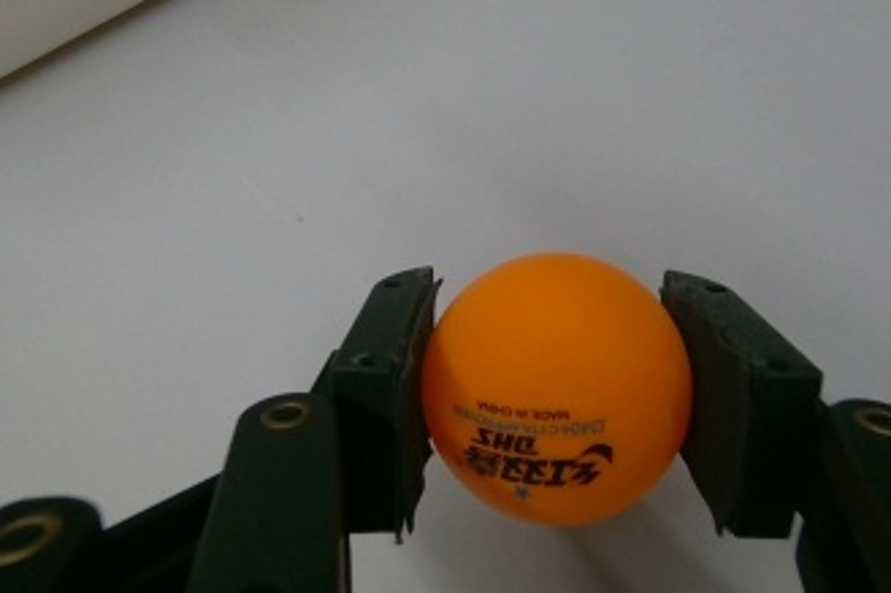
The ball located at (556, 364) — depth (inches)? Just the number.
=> 2.5
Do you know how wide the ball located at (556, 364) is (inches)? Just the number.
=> 1.3
